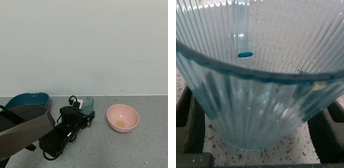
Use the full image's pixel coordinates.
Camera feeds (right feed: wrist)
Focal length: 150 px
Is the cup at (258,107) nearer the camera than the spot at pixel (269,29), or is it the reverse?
The cup at (258,107).

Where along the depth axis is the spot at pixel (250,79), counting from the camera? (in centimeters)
4.2 centimeters.

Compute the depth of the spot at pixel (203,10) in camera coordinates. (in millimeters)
96 millimeters.

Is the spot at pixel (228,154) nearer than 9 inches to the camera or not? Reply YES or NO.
YES.

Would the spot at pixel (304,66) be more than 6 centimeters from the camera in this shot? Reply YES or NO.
YES.

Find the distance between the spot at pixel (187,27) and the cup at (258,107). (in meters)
0.067 meters.

